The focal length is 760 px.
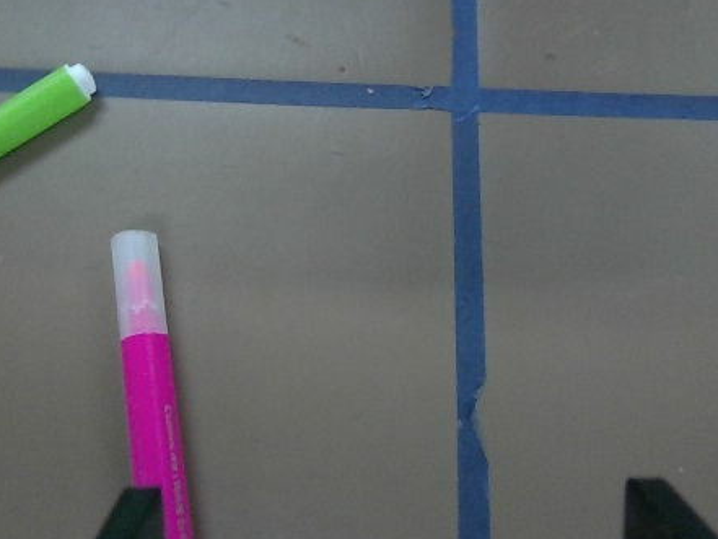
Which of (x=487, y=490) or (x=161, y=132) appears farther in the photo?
(x=161, y=132)

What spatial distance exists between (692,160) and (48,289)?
0.767ft

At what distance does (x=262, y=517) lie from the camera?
241mm

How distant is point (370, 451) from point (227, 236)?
0.087 m

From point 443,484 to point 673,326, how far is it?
0.095 meters

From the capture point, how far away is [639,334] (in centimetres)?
26.2

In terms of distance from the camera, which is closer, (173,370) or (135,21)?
(173,370)

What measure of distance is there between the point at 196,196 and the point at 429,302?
0.090m

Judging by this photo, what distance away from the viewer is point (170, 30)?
0.283m

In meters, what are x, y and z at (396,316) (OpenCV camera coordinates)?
(0.013, 0.016, 0.259)

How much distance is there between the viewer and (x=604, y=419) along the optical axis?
0.254m

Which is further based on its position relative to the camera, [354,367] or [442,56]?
[442,56]

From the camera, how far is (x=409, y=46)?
28.6 centimetres

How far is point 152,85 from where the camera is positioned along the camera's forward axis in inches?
10.88

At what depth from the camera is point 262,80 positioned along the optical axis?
279 mm

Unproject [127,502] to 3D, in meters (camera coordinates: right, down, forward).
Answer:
(-0.042, 0.042, 0.139)

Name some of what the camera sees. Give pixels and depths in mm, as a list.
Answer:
- pink pen (153, 442): 235 mm

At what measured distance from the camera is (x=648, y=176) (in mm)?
277
